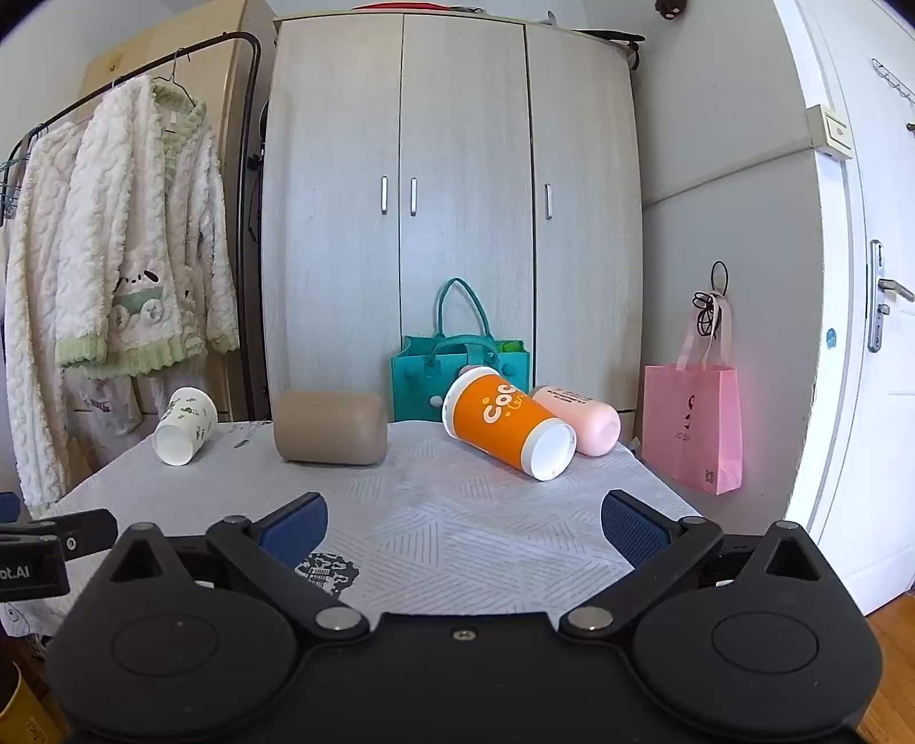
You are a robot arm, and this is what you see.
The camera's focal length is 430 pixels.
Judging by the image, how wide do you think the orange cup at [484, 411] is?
That'd be about 69 millimeters.
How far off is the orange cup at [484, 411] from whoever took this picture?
Around 429 millimeters.
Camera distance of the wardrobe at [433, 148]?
Depth: 957 millimeters.
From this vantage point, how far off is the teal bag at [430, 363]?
About 882 millimeters.
